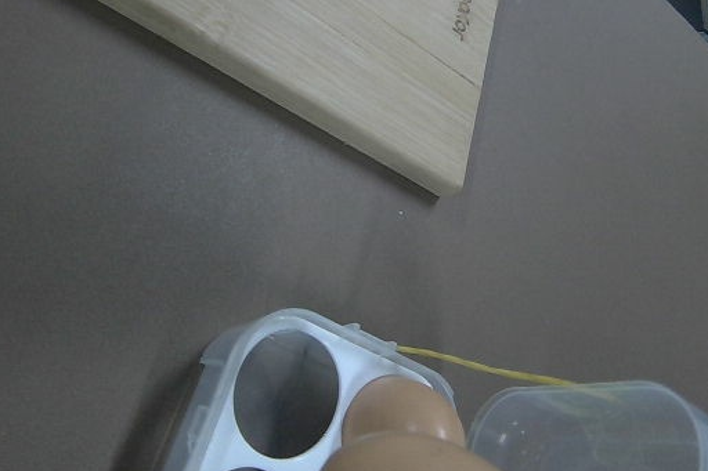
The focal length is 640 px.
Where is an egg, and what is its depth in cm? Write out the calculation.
Location: (393, 404)
Edge pixels: (347, 409), (454, 411)
Span in the image = √((454 − 347)² + (411 − 409)²) = 107 px
Real span ≈ 3.8 cm
Distance from the camera = focal length × real span / span in the image = 640 × 3.8 / 107 = 22.7 cm
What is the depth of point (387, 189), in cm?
31.4
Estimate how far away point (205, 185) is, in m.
0.257
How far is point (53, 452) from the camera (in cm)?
20.2
